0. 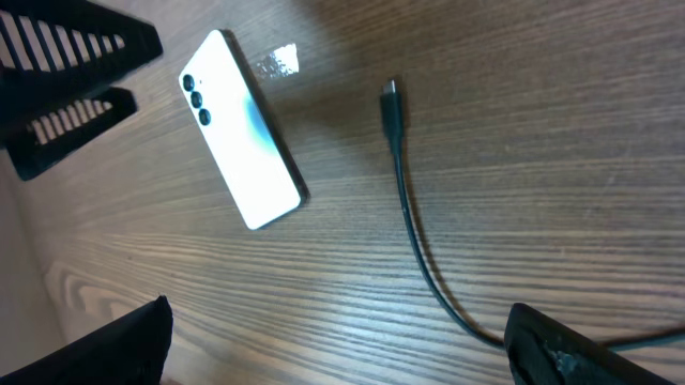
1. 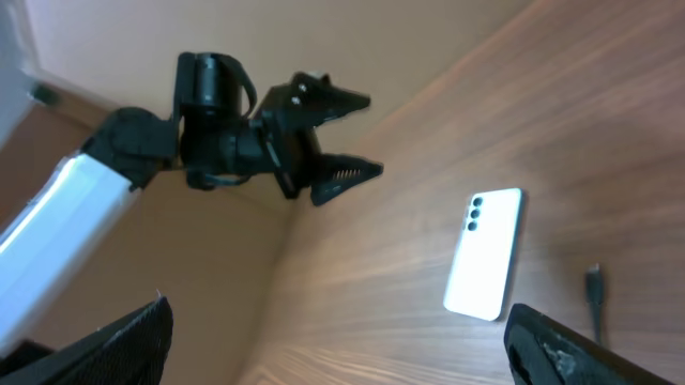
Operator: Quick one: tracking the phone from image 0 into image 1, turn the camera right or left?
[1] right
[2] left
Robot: [1] right
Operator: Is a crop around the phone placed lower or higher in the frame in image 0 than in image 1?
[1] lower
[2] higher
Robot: [2] higher
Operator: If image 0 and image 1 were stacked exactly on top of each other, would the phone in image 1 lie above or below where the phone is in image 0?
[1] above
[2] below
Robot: [2] below
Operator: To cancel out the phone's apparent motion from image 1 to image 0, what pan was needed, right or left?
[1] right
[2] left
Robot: [2] left
